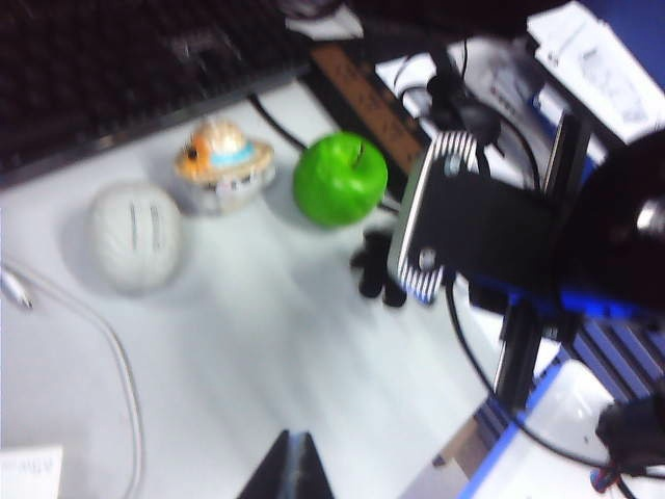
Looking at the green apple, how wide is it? 3.2 in
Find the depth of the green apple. 14.8 in
